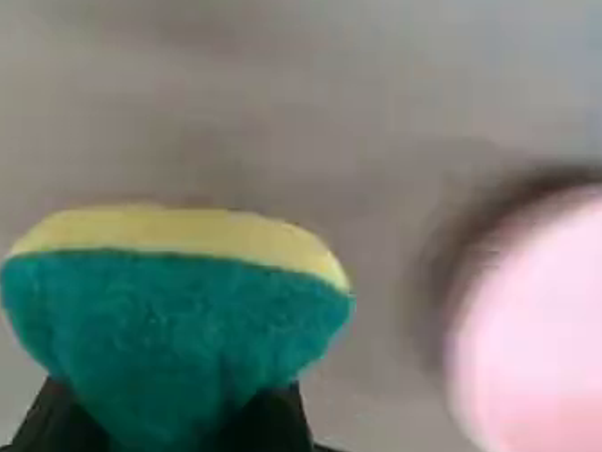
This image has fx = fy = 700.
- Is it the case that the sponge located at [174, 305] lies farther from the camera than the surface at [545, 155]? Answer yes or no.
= No
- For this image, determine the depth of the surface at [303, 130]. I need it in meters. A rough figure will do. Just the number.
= 0.29
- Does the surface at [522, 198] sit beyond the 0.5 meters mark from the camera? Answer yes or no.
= No
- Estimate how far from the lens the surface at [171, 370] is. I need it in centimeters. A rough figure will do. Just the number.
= 12
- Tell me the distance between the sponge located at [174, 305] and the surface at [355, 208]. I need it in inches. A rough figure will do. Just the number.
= 8
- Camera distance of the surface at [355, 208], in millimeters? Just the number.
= 306
